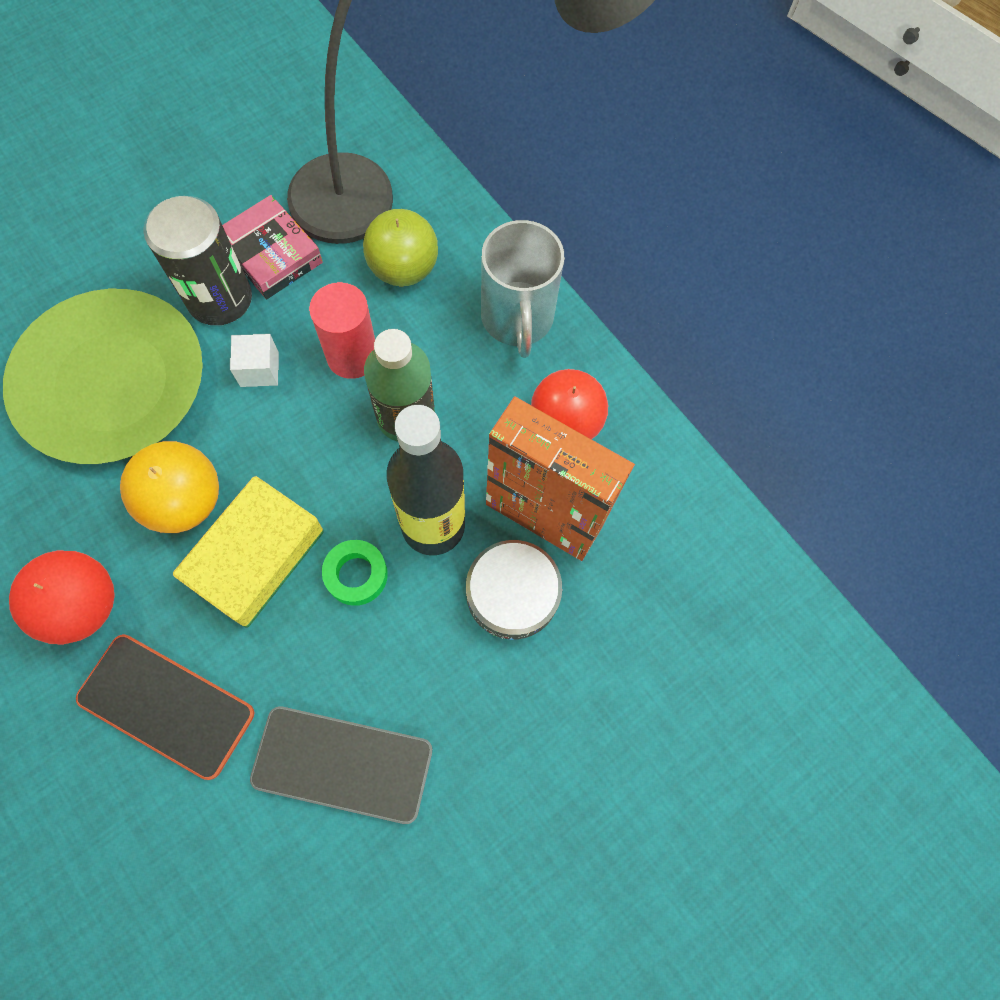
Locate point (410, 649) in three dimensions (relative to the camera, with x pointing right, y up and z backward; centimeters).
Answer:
(-8.0, -13.3, -73.6)

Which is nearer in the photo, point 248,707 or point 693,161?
point 248,707

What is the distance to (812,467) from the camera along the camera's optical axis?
4.784 feet

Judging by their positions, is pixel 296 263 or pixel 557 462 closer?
pixel 557 462

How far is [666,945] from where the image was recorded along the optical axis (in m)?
0.667

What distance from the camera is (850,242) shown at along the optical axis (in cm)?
161.1

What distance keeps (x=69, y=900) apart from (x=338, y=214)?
2.208 feet

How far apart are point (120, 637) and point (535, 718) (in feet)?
1.215

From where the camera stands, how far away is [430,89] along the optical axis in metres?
1.699

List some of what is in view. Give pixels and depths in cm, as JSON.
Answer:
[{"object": "cylinder", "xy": [343, 328], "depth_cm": 73.5}, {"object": "mug", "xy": [520, 267], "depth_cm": 83.0}]

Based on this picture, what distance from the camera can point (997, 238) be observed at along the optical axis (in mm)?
1625

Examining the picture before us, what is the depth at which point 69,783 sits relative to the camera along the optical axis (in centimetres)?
69.2

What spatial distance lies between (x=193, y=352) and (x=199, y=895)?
0.486 metres

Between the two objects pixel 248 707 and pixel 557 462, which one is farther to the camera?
pixel 248 707

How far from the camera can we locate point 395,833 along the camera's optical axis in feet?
2.254

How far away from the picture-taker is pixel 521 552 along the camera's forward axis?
28.78 inches

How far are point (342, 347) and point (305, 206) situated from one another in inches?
7.96

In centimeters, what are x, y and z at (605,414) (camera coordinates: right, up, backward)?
(9.8, 7.9, -76.4)
